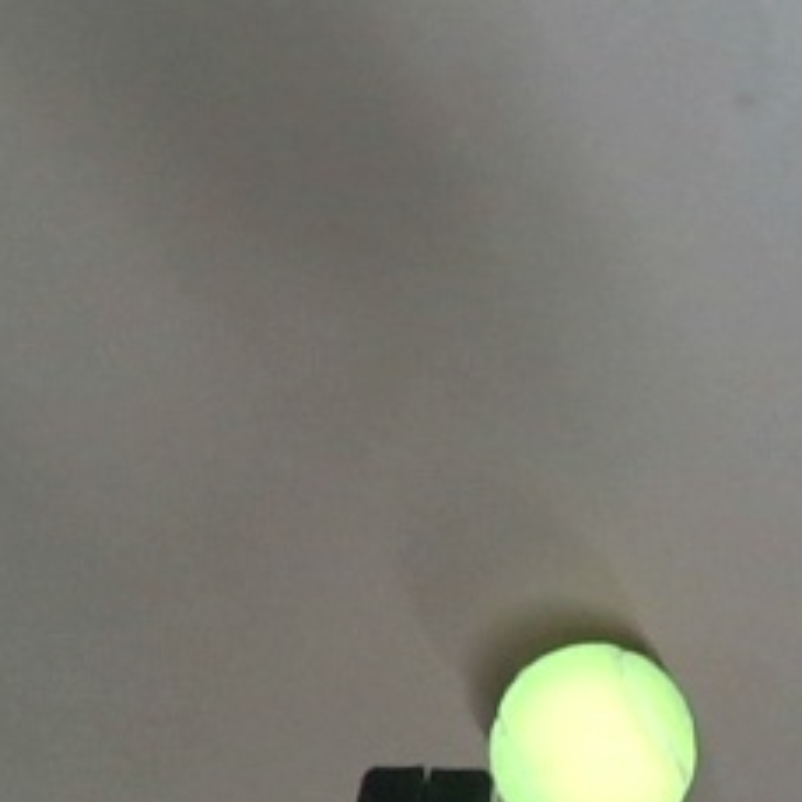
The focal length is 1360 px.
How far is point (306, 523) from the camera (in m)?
0.43
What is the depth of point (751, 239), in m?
0.40
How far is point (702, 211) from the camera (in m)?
0.40
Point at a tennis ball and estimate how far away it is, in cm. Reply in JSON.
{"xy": [593, 754], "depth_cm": 40.8}
